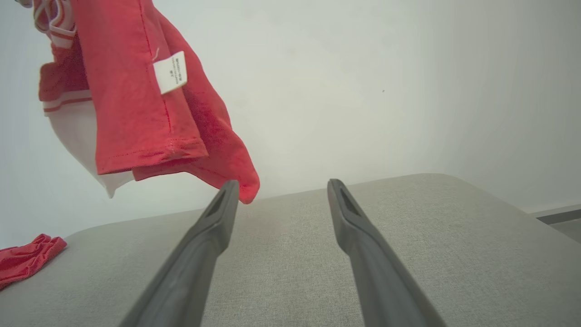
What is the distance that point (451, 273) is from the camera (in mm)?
257

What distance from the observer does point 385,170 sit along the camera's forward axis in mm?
700

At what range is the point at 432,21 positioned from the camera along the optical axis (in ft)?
1.83

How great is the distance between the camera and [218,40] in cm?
59.7

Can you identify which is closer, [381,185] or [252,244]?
[252,244]

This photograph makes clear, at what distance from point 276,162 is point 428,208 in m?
0.44

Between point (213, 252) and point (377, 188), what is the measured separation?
47.5cm

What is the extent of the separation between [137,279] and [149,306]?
37.0 cm

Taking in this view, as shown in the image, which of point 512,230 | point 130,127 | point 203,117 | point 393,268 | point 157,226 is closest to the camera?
point 393,268

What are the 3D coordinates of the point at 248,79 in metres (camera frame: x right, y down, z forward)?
(-0.124, -0.286, 0.627)

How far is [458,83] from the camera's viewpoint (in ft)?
1.99

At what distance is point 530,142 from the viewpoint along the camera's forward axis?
2.132 ft

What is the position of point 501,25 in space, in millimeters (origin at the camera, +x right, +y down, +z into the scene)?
(554, -409, 550)

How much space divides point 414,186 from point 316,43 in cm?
44.5

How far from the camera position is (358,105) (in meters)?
0.64

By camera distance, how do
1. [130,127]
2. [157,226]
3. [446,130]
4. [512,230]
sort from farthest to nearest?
1. [446,130]
2. [157,226]
3. [512,230]
4. [130,127]

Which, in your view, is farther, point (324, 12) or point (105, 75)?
point (324, 12)

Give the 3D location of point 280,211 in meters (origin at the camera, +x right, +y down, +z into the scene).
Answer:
(-0.024, 0.065, 0.469)

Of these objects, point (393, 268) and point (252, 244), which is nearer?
point (393, 268)

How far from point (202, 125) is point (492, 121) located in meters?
0.81

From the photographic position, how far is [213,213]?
91 millimetres

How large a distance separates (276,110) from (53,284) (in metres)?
0.61

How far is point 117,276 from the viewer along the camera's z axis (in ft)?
1.16
